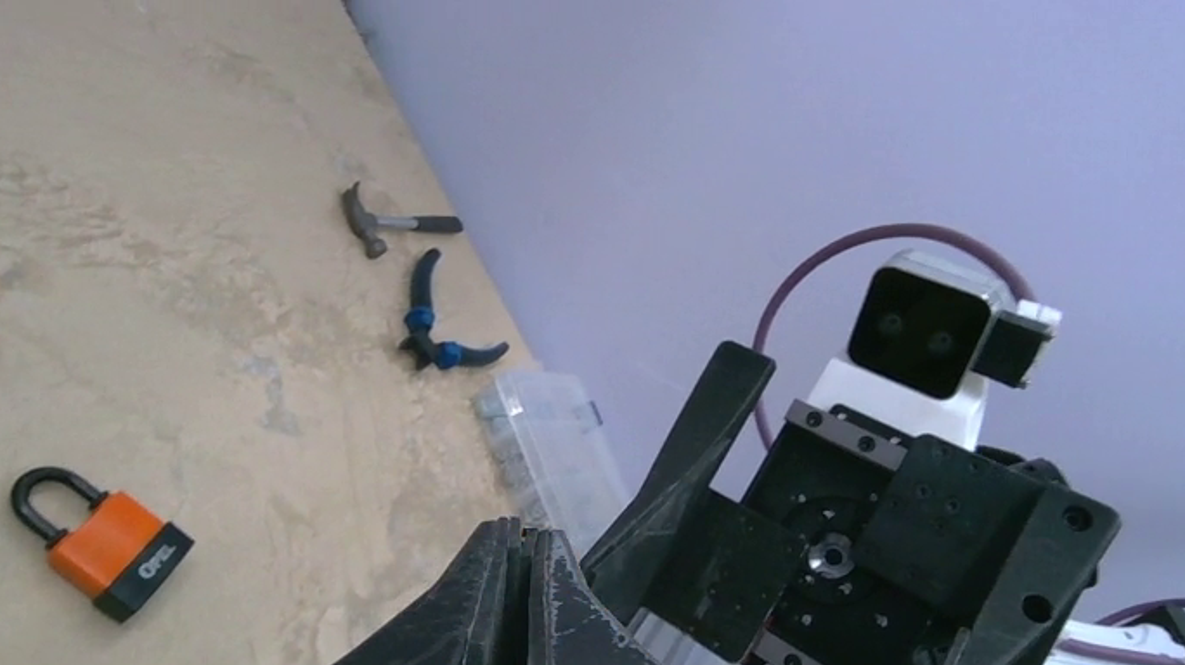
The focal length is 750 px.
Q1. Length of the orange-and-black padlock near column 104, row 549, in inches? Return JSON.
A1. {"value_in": 2.9}

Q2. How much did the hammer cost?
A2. The photo can't tell us the hammer's price.

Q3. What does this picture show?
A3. A tan surface with a padlock, a hammer, blue-and-black pliers and a clear plastic case, next to black robot gripper parts and a pale purple wall.

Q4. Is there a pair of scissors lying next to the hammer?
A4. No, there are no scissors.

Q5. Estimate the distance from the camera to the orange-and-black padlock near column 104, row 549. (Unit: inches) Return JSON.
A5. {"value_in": 12.4}

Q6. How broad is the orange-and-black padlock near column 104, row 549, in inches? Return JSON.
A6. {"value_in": 1.6}

